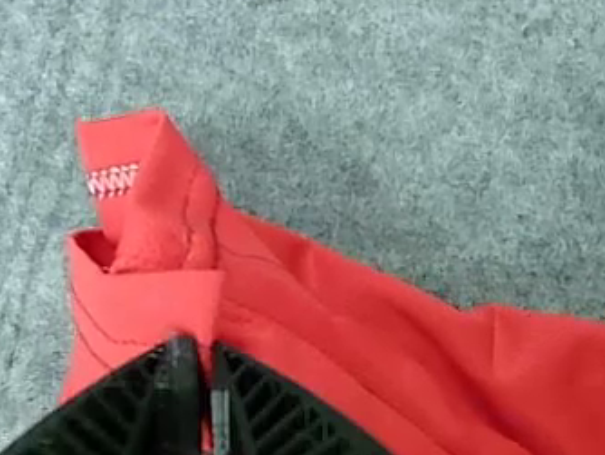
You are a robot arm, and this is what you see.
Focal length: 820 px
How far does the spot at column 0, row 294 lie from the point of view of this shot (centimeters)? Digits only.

23

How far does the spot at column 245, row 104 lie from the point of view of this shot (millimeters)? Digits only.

242

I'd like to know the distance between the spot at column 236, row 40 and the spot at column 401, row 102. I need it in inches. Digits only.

2

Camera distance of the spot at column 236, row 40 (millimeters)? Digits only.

243

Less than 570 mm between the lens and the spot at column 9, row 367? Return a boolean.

true

